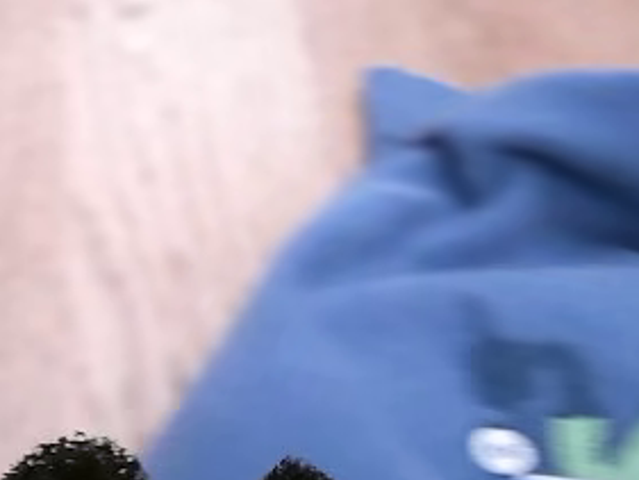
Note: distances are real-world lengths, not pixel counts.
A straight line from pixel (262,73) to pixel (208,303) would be 7.5 cm long.
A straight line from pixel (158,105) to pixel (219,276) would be 5.1 cm long.
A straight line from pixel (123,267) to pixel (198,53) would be 7.3 cm long.
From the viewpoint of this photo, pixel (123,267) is 16.8 cm away.
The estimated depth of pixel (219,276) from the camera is 17.5 cm.
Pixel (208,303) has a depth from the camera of 17.0 cm.
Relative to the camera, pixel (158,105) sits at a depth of 19.7 cm.
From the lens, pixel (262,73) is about 21.5 cm away.
